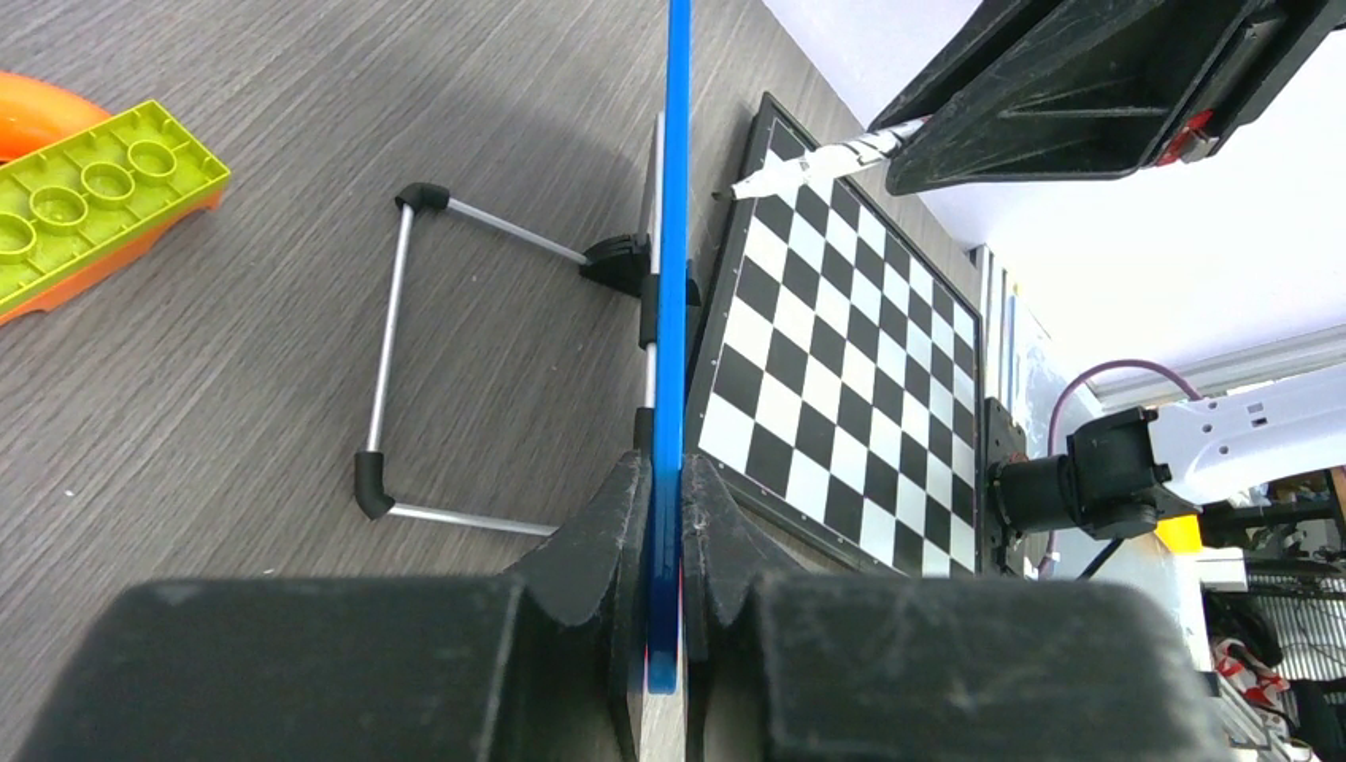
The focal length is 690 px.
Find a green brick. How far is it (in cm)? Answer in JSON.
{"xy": [96, 189], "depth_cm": 21.6}
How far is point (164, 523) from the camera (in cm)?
22.5
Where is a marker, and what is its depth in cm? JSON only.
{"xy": [838, 159], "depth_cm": 20.4}
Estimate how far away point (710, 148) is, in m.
0.486
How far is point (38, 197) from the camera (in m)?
0.203
